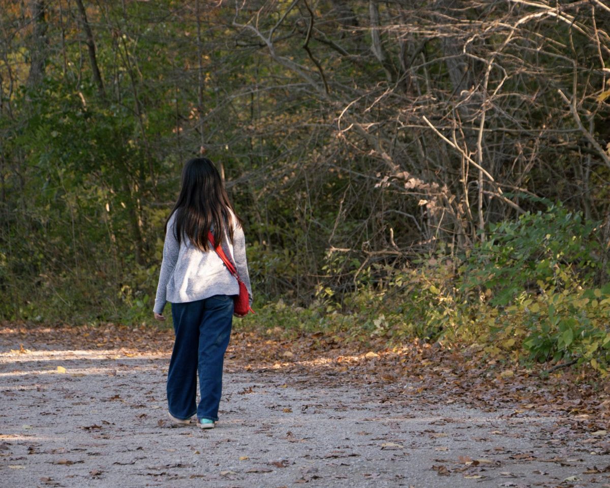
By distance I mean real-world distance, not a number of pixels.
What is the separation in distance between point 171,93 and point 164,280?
26.4m

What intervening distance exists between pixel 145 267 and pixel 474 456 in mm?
28824

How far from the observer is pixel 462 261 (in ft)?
77.3

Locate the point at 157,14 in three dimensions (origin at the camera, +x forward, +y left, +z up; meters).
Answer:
(37.59, 3.05, 4.75)

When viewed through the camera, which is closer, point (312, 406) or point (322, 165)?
point (312, 406)

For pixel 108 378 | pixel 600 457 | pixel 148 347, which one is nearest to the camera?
pixel 600 457

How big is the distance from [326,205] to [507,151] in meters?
5.92

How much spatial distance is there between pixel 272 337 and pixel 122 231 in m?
12.6

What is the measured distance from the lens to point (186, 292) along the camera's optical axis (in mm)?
13000

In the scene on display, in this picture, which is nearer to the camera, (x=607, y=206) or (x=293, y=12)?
(x=607, y=206)

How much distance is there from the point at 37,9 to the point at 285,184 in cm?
1291

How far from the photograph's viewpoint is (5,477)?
990cm

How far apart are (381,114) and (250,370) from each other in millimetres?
8934

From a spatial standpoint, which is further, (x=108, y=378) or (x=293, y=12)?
(x=293, y=12)

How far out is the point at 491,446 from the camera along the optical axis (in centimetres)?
1112

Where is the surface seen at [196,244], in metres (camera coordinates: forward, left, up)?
(13.05, 0.78, -0.01)

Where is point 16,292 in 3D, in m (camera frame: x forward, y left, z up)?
(40.03, 6.38, -1.07)

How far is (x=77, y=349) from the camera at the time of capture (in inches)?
1071

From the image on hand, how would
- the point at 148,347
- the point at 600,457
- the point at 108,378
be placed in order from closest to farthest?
1. the point at 600,457
2. the point at 108,378
3. the point at 148,347

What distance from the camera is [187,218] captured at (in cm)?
1316

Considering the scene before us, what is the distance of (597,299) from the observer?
18.3m

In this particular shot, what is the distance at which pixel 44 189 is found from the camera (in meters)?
38.4

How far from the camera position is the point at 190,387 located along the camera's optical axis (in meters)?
13.4
